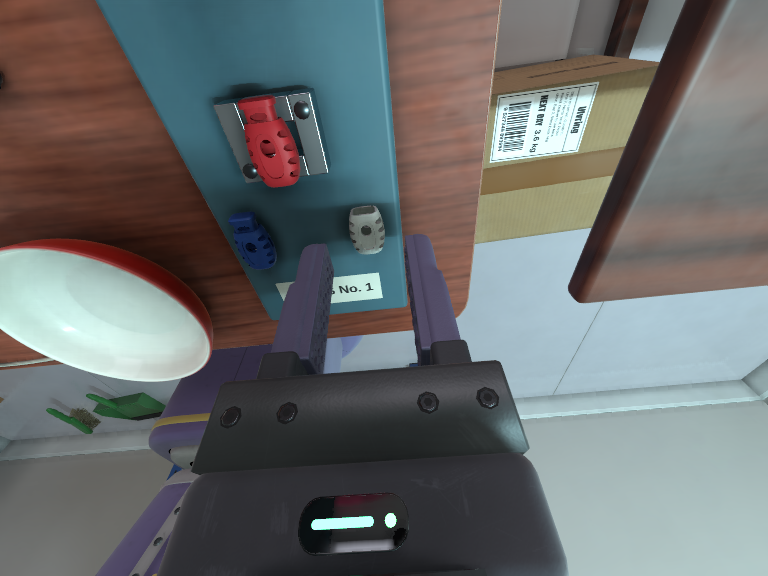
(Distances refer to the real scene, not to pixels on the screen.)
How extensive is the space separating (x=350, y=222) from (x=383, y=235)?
0.056ft

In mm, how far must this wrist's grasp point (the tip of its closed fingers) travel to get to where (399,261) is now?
35

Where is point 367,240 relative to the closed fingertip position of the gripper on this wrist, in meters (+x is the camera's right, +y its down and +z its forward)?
(-0.001, -0.007, 0.010)

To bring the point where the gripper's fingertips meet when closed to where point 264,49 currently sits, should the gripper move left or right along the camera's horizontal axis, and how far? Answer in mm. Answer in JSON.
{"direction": "left", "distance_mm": 33}

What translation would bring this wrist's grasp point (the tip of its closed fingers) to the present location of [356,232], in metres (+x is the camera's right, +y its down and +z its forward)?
(-0.006, -0.011, 0.006)

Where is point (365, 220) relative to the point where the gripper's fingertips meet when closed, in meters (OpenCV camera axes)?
(-0.001, -0.015, 0.002)

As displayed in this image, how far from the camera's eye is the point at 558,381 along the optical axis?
1.360 metres

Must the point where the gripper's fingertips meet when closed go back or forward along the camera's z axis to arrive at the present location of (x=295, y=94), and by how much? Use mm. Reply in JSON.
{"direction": "back", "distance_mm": 30}

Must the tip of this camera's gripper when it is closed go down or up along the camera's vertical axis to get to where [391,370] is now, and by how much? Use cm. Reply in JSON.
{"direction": "down", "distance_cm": 3.5}

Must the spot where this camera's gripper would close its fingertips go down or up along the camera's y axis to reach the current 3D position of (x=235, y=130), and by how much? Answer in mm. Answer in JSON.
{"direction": "up", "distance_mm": 42}

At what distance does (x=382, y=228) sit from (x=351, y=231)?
0.015 meters

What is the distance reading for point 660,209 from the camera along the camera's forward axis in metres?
0.142

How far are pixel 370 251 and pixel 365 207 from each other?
0.021m

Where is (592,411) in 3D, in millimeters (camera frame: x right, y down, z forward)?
(979, 580, 1370)

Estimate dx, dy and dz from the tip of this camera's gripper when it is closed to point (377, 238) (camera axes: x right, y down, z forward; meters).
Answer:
(0.004, -0.008, 0.009)

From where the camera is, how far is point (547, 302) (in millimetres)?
1007

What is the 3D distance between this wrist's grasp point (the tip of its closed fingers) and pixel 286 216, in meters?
0.046

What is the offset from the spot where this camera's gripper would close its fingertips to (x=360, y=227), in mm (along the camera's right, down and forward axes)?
(-4, -13, 5)

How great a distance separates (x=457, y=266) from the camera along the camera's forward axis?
0.588 feet

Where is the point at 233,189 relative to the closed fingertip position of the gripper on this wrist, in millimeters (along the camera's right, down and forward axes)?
(-60, -29, 2)
